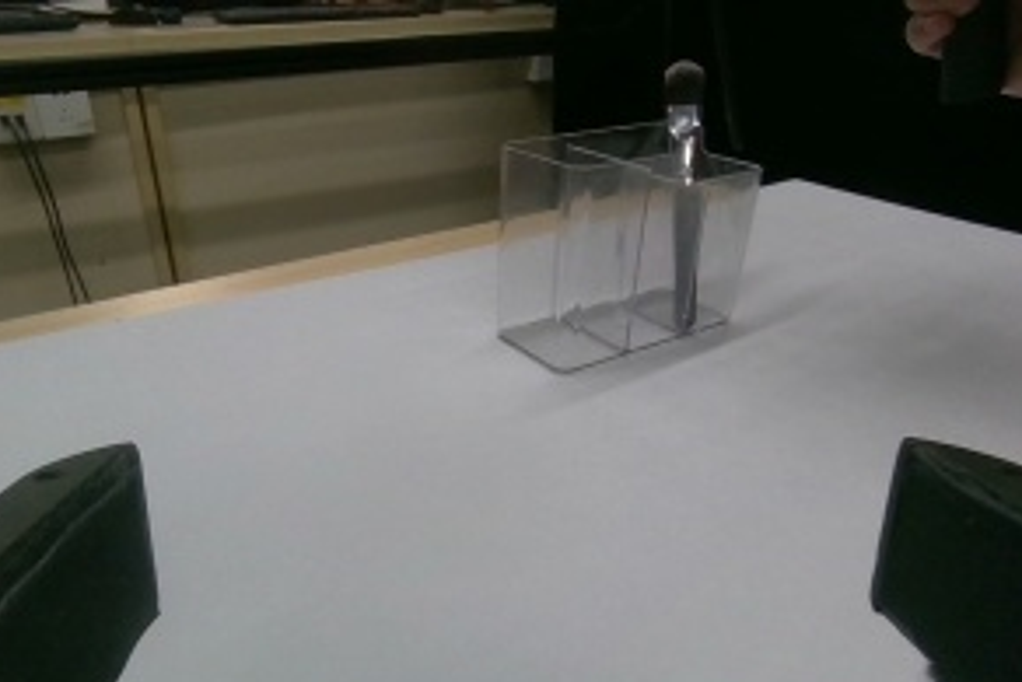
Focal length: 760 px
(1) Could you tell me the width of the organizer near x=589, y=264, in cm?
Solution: 12.9 centimeters
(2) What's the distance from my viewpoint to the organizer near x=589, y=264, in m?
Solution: 0.348 meters
